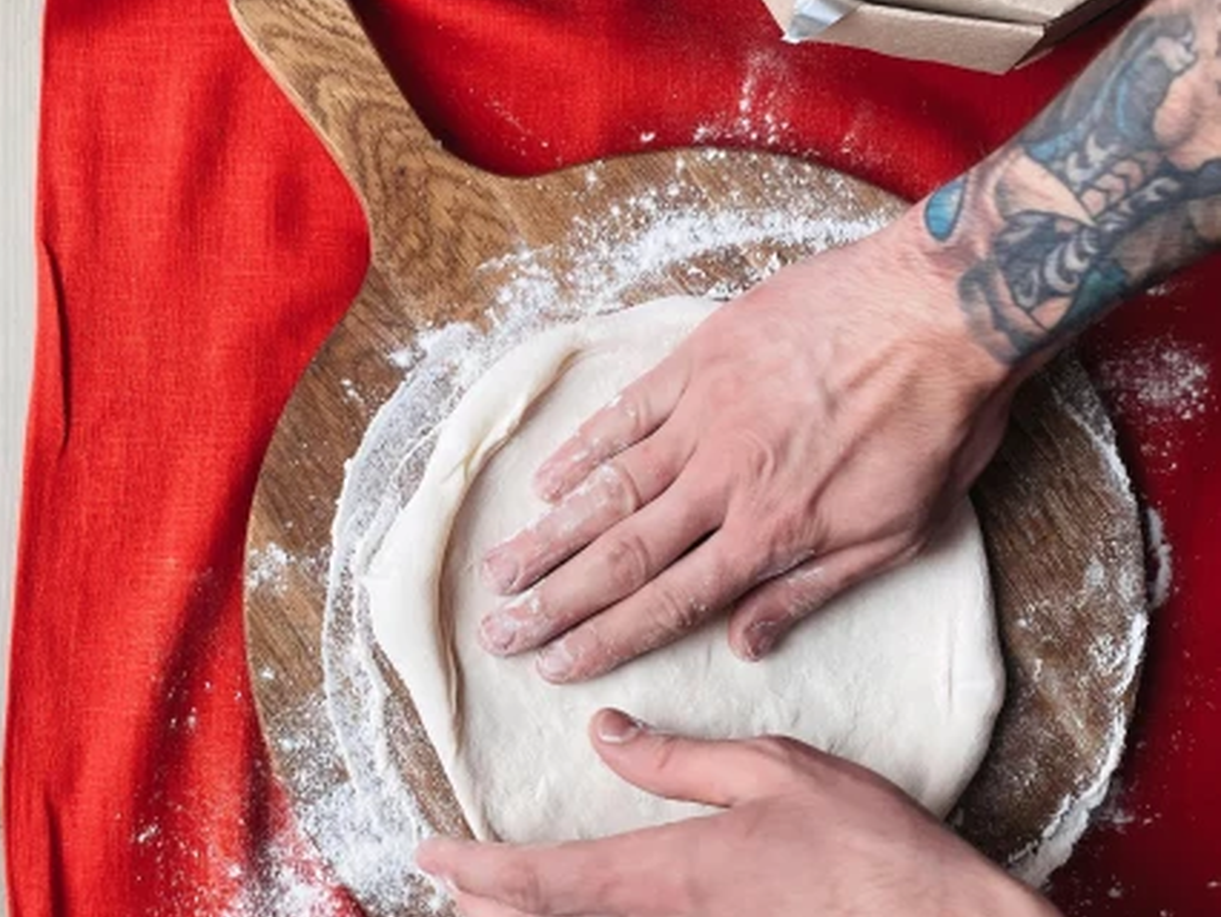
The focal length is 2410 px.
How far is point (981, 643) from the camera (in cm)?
70.0
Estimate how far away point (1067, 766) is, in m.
0.711
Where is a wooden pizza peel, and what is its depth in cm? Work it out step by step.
Location: (462, 279)
Edges: (230, 4), (1124, 700)
Size in the image = sqrt((1124 - 230)**2 + (700 - 4)**2) = 1133 px
Physical size ~ 33.9 cm
Depth = focal length * physical size / size in the image = 2410 * 33.9 / 1133 = 72.1 cm
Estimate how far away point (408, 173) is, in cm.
72.8
